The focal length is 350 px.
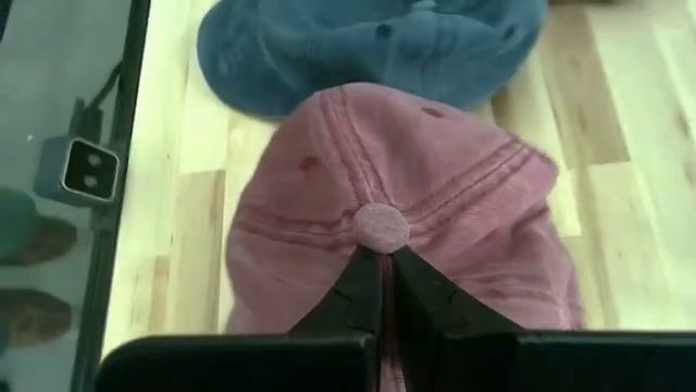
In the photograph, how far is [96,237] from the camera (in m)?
0.30

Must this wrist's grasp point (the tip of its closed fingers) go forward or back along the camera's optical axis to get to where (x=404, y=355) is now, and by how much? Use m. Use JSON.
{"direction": "back", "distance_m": 0.027}

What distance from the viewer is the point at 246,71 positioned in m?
0.28

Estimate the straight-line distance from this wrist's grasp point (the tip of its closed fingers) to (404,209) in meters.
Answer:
0.01

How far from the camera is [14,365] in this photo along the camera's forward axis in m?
0.28

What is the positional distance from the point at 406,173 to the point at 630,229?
0.21 meters

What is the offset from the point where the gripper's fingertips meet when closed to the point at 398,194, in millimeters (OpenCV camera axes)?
(4, -19, 6)

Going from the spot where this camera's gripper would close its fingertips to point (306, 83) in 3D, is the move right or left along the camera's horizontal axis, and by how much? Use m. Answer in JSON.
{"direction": "left", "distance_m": 0.045}

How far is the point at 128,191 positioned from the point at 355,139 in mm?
267

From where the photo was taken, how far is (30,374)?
27.6 cm

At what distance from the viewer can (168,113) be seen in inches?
12.73

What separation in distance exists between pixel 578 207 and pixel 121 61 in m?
0.43

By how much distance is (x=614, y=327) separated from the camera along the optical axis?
0.23 m

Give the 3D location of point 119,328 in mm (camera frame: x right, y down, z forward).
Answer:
(-185, 104, 274)

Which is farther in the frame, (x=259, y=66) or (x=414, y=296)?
(x=259, y=66)

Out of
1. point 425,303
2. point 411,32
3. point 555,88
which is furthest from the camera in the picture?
point 555,88

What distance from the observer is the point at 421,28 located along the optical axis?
0.672ft

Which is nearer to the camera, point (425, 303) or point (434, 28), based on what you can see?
point (425, 303)

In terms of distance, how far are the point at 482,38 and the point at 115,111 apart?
12.76 inches

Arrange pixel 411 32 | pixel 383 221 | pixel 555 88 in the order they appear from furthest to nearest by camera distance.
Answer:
pixel 555 88
pixel 411 32
pixel 383 221

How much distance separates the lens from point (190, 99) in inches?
12.75

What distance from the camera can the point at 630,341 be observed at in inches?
1.38

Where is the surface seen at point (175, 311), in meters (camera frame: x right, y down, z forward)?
(-0.139, 0.090, 0.271)

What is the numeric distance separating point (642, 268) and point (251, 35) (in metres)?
0.33

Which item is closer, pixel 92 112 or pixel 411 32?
pixel 411 32

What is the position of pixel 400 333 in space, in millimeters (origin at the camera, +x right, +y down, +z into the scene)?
(11, 33, 84)

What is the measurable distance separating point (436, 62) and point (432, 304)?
0.18m
